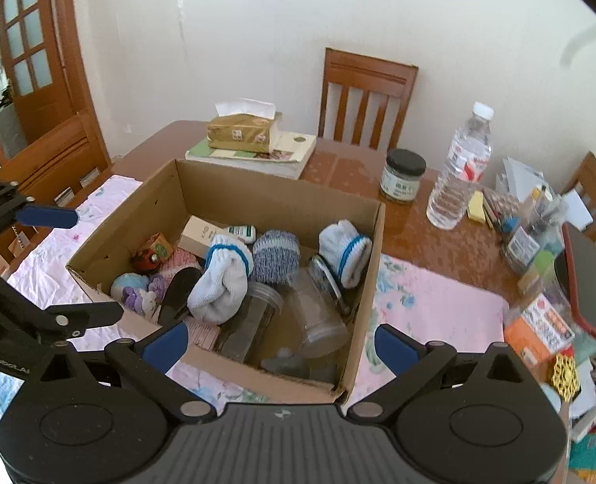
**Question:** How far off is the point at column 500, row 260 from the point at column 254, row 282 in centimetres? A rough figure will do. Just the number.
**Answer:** 41

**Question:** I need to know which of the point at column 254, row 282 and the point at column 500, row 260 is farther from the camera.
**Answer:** point at column 500, row 260

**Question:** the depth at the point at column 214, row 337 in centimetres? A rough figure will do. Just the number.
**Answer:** 27

